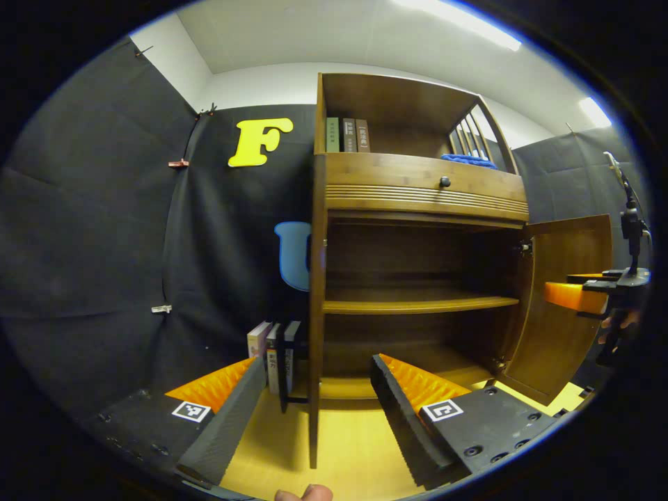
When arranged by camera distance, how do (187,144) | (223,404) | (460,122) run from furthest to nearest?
1. (187,144)
2. (460,122)
3. (223,404)

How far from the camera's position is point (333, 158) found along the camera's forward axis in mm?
457

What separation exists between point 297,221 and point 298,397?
744 millimetres

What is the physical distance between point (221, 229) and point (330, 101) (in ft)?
2.44

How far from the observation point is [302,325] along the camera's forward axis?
73.2 centimetres

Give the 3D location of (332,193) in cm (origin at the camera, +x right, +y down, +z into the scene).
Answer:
(-0.1, -13.4, 45.0)

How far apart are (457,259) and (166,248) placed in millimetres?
1210

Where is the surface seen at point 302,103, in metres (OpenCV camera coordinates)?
(-0.148, -0.894, 0.937)

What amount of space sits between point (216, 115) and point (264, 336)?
1224mm

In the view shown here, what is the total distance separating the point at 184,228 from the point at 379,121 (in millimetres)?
1008

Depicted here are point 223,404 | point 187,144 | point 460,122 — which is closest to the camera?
point 223,404

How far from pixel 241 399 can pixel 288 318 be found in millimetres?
827

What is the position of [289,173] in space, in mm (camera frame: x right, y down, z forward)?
(-188, -377, 891)

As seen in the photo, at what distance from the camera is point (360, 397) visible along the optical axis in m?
0.47

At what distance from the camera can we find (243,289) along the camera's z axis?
86.5cm

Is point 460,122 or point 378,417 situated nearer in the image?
point 378,417

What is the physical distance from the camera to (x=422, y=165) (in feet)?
1.47

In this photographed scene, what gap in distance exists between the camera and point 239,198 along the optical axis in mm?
870

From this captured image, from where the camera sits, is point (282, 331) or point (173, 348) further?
point (173, 348)

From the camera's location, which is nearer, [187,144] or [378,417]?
[378,417]

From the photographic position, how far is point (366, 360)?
71.5 centimetres

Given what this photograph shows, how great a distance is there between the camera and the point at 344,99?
0.66 metres

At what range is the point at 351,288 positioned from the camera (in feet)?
2.48
